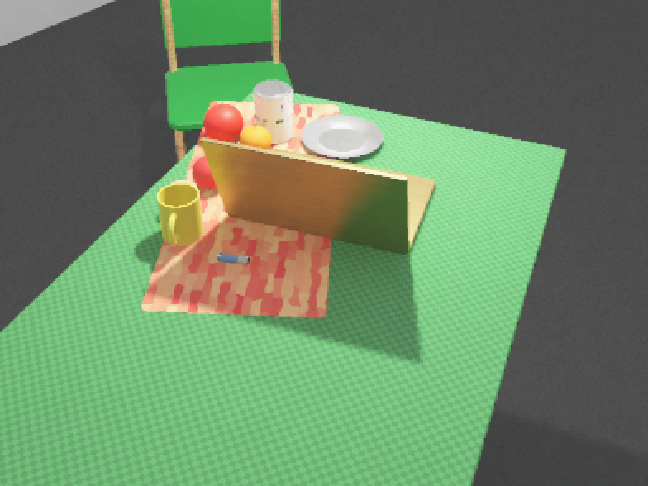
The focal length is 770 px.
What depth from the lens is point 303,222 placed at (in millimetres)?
1285

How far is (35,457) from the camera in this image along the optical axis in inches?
38.13

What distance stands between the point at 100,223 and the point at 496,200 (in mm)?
1838

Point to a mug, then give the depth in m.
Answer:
(184, 219), 1.252 m

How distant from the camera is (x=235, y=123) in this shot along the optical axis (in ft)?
4.912

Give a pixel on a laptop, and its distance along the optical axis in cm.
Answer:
[319, 195], 120.0 cm

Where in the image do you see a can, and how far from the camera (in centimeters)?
(273,109), 147.9 centimeters

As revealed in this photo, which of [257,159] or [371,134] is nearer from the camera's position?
[257,159]

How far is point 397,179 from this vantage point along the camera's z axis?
1099 mm

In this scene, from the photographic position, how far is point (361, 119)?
1588 millimetres

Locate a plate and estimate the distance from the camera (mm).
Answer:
(341, 136), 1554 mm

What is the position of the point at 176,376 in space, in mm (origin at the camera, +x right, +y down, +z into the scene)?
(-200, 179, 1069)

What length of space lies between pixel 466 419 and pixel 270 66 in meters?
2.062

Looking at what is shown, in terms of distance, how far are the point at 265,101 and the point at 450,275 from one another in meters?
0.506

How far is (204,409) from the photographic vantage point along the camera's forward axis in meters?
1.027

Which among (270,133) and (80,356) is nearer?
(80,356)

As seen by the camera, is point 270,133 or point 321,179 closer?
point 321,179

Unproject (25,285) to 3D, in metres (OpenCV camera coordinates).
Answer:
(-0.982, 0.137, 2.584)

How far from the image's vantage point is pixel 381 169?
1447 mm

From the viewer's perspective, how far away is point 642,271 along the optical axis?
266.5 cm

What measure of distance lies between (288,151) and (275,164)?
334 mm
